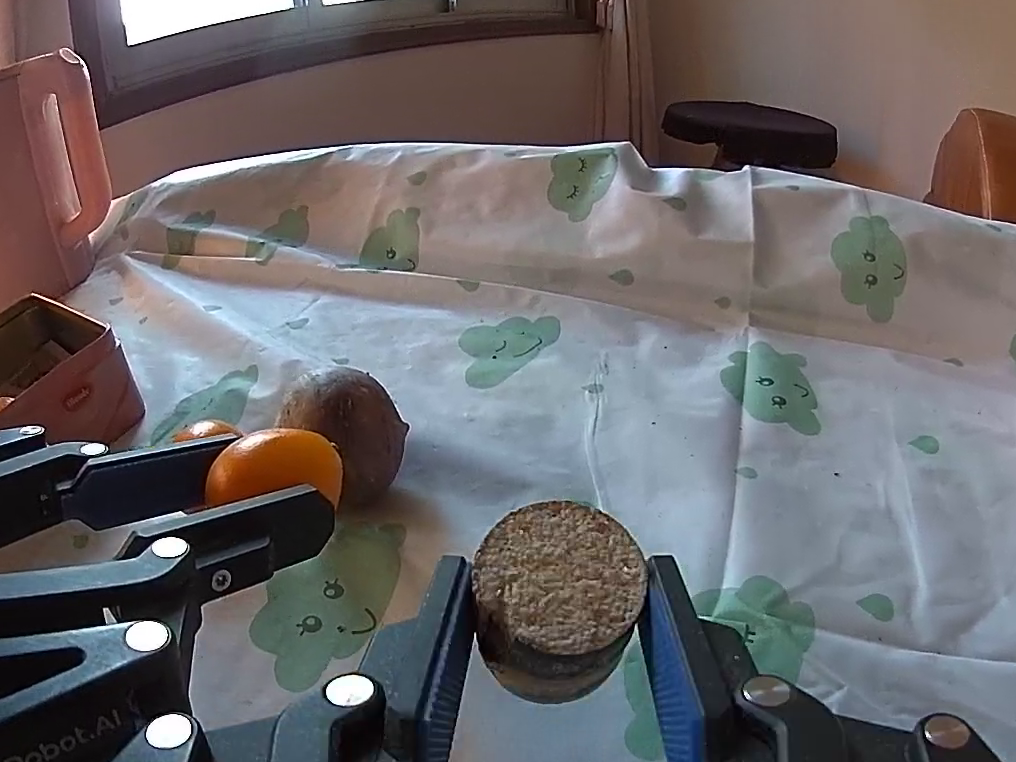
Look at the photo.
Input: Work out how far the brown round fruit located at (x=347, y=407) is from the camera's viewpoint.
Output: 0.188 meters
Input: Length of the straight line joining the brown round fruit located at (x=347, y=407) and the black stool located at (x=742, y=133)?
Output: 1.870 meters
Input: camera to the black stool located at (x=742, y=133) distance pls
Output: 1.705 meters
